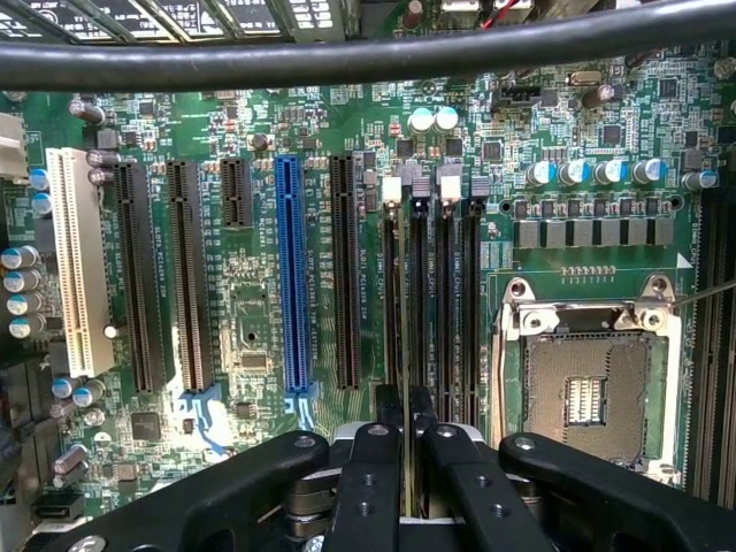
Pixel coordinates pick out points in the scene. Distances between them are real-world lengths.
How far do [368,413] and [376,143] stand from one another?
0.358 feet

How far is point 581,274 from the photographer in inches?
7.05

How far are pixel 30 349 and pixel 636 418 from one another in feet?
0.821

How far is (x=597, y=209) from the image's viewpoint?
17.6 cm

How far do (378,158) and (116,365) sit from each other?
137mm

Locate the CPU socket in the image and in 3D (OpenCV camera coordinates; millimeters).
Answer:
(587,391), at (90, 45, 184)

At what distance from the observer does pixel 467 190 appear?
0.176 meters

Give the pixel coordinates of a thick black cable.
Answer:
[368, 58]

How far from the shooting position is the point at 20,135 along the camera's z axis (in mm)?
173

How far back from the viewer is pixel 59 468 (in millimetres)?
179

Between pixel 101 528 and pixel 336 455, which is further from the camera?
pixel 336 455

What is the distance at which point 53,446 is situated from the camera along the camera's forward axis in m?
0.185

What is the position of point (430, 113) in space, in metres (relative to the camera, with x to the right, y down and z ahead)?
(0.023, -0.062, 0.166)

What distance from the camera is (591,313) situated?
0.181m

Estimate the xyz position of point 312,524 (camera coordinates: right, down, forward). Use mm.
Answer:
(-12, 55, 101)

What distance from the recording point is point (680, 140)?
0.173 meters

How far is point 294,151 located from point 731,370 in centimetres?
19.4

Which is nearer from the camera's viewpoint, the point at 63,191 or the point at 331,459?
the point at 331,459

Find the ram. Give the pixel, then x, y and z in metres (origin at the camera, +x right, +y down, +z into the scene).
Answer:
[406,407], at (0.012, 0.039, 0.141)

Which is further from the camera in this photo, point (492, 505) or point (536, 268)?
point (536, 268)
